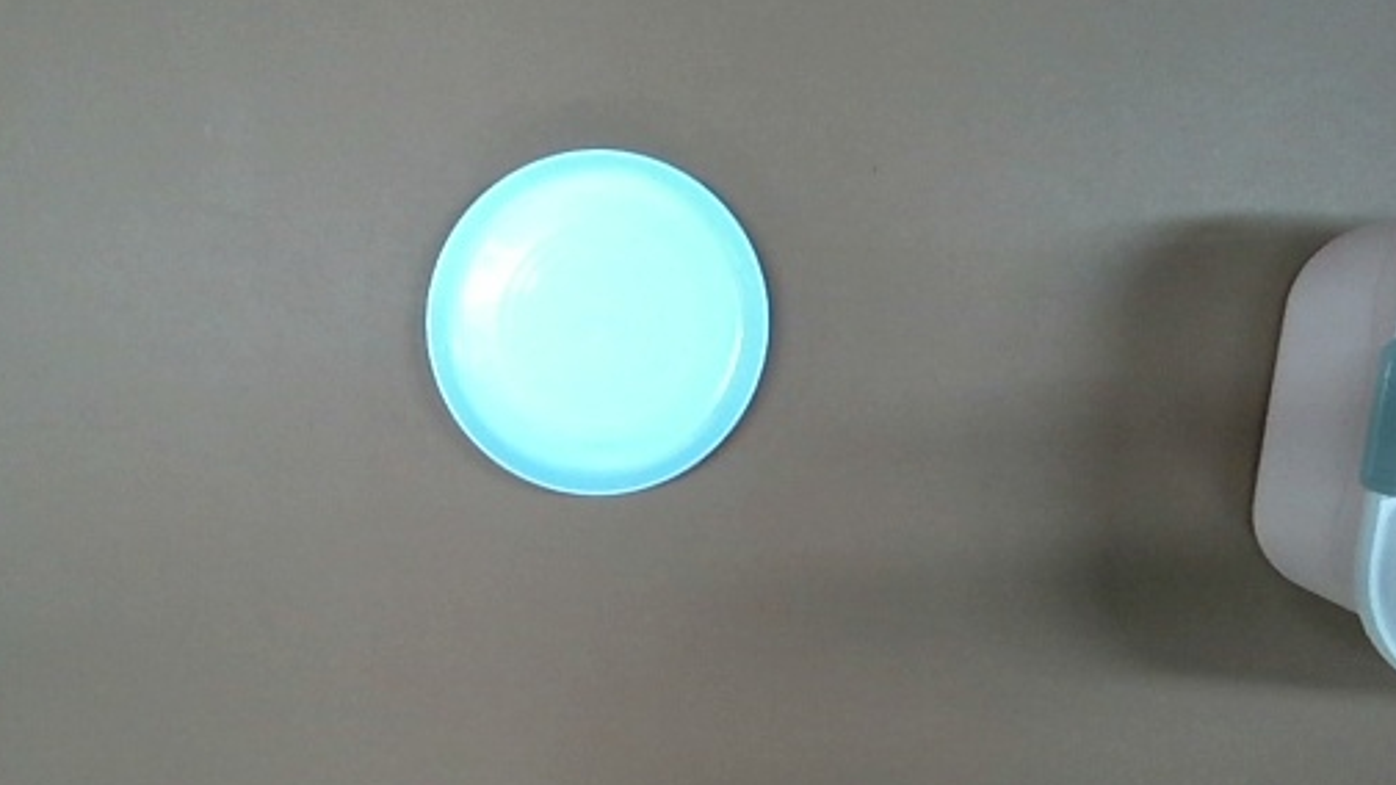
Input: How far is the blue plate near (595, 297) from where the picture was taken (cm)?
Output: 58.8 cm.
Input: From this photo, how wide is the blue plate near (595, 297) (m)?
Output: 0.185 m.
